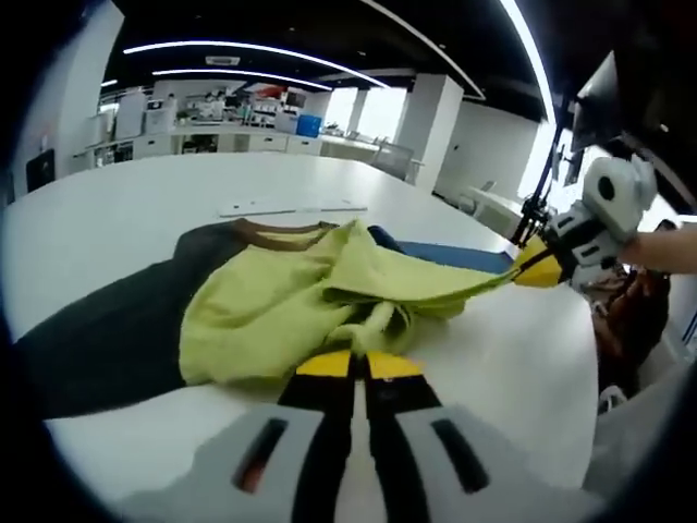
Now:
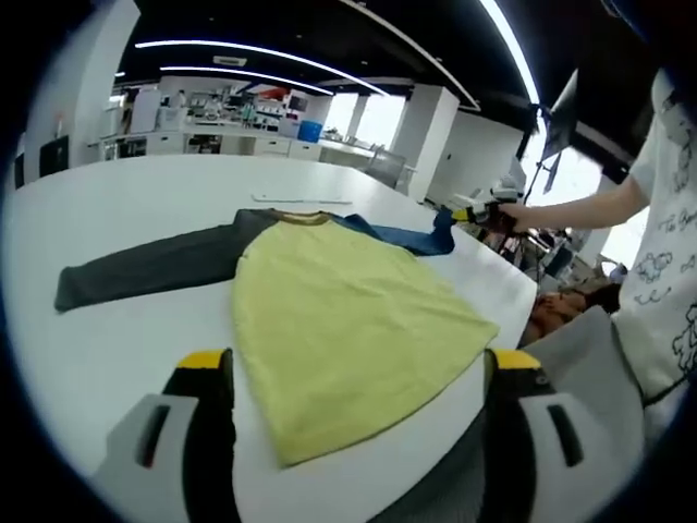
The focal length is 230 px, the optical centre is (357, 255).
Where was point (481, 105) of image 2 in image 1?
[486, 93]
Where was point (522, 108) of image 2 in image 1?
[529, 95]
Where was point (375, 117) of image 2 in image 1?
[375, 110]
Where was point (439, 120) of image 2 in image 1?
[444, 110]
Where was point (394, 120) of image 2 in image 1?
[397, 112]
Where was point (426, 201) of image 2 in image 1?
[434, 194]
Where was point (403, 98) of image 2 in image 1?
[404, 90]
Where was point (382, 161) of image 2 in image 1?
[388, 155]
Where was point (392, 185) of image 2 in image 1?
[403, 180]
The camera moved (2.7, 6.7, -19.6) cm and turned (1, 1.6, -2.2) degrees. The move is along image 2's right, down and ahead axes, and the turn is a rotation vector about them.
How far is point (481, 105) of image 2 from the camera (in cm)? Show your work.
Same point in image 1: (486, 93)
Lens distortion: too large to triangulate
Estimated depth ≈ 365.6 cm
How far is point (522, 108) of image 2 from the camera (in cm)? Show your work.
Same point in image 1: (529, 95)
Lens distortion: too large to triangulate
Estimated depth ≈ 278.1 cm
